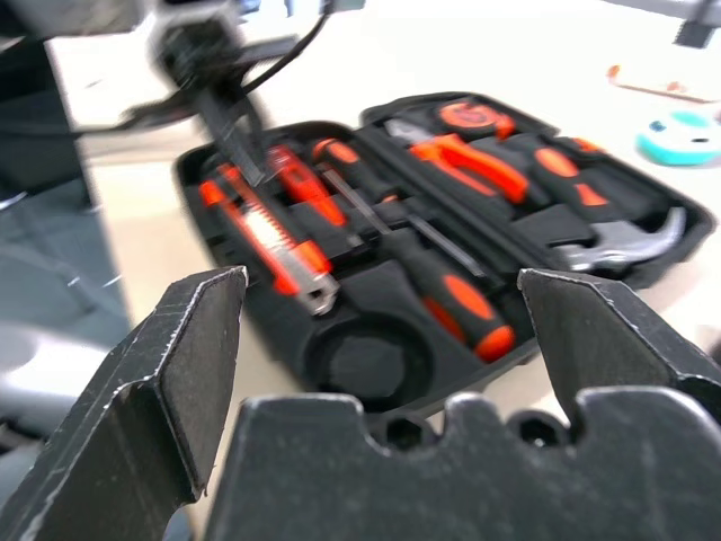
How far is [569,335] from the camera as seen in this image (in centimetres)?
8.3

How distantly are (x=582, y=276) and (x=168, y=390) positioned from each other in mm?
73

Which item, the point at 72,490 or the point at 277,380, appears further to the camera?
the point at 277,380

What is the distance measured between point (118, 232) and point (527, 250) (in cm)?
25.8

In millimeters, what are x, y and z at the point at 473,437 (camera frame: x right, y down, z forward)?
(13, 18, 47)

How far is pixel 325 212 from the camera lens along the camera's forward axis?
0.274 meters

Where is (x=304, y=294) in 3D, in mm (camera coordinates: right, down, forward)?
(-24, 15, 222)

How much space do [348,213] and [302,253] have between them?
5.4 cm

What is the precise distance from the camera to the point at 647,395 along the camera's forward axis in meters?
0.052

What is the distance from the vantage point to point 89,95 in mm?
459

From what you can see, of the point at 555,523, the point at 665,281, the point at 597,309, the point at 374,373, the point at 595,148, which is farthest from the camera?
the point at 595,148

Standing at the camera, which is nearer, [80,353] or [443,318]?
[443,318]

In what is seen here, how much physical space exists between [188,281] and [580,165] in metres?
0.318

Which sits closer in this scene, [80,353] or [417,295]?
[417,295]

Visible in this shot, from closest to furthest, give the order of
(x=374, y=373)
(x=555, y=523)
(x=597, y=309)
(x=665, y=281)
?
1. (x=555, y=523)
2. (x=597, y=309)
3. (x=374, y=373)
4. (x=665, y=281)

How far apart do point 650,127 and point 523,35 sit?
351 millimetres

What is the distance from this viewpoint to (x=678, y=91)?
496 millimetres

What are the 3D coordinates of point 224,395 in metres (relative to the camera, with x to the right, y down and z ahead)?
(-0.024, 0.024, 0.083)

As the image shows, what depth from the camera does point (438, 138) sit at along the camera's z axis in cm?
34.8

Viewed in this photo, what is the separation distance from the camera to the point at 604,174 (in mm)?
314

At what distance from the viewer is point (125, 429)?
0.185 feet

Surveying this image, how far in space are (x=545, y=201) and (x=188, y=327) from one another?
27.5cm

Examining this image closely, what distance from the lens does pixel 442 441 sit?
4.7 cm
